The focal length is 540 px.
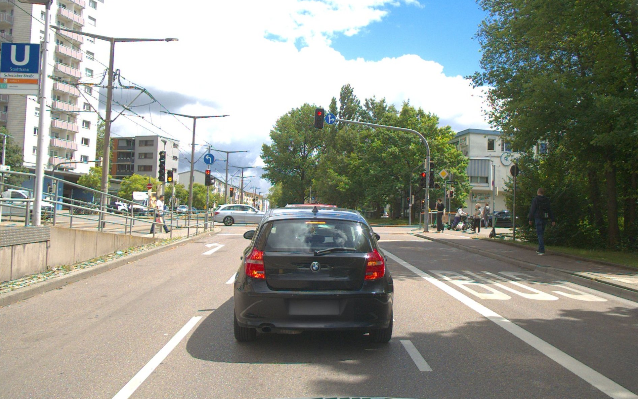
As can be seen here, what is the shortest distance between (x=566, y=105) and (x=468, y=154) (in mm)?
50127

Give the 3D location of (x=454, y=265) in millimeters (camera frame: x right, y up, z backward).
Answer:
(3436, -1593, -13785)

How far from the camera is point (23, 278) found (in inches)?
359

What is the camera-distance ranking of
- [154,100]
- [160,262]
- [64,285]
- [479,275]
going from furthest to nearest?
[154,100] > [160,262] > [479,275] > [64,285]

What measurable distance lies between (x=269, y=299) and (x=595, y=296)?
6.67m

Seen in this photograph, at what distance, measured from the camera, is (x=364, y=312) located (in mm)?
5196

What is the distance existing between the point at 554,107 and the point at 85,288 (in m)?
11.8

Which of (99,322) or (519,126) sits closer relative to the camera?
(99,322)

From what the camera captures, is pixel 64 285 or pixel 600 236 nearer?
pixel 64 285

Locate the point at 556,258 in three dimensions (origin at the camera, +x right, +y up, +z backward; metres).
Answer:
(6.47, -1.53, -14.70)

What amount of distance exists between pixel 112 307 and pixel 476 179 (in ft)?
193

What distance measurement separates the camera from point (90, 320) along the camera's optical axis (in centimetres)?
681

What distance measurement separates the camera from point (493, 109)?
23269 millimetres

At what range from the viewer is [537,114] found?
14.5 m

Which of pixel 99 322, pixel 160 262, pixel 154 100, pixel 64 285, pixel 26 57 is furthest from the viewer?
pixel 154 100

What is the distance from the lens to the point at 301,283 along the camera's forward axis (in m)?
5.24

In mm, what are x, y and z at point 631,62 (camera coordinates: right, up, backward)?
(8891, 3734, -15360)

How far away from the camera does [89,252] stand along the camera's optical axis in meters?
12.0

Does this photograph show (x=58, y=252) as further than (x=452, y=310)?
Yes

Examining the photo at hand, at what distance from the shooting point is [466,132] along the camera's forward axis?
63.1 metres

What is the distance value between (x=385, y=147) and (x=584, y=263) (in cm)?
5090

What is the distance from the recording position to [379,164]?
189 ft

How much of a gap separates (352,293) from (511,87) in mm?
13277
